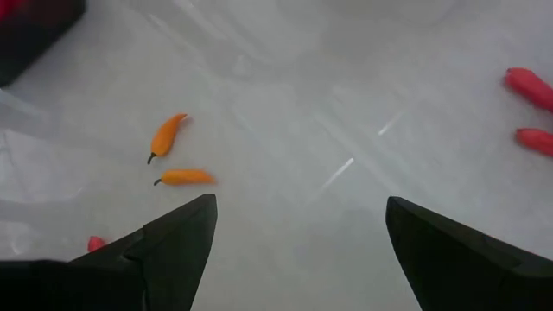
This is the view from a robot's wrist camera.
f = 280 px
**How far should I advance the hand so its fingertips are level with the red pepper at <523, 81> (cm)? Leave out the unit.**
13.2

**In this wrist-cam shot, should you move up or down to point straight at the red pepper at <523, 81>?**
up

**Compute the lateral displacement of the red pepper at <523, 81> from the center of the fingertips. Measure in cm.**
right: 18.3

